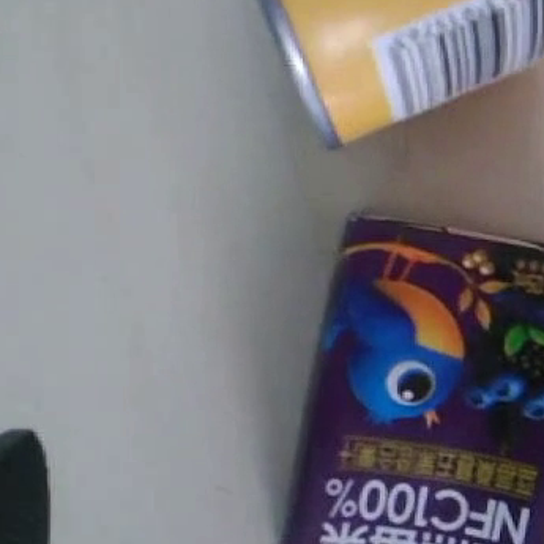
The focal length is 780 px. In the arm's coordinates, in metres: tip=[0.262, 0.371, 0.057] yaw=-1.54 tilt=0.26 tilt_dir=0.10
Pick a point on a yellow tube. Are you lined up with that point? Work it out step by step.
Yellow tube: at (499, 13)
Spot straight below the gripper: (367, 439)
Error right in the image ≈ 0.018 m
Error up in the image ≈ 0.072 m
Image right, in the arm's axes = (cos(yaw), sin(yaw)) = (cos(-1.54), sin(-1.54)) = (0.031, -1.000)
Image up, in the arm's axes = (-sin(yaw), cos(yaw)) = (1.000, 0.031)
Move = error right × image right + error up × image up = 0.018 × (0.031, -1.000) + 0.072 × (1.000, 0.031) = (0.073, -0.016) m
Goal = tip + move = (0.262, 0.371) + (0.073, -0.016) = (0.335, 0.355) m
Length of the move = √(0.073² + (-0.016)²) = 0.075 m
Lined up (within 0.02 m)? 0.075 ≥ 0.02, so no
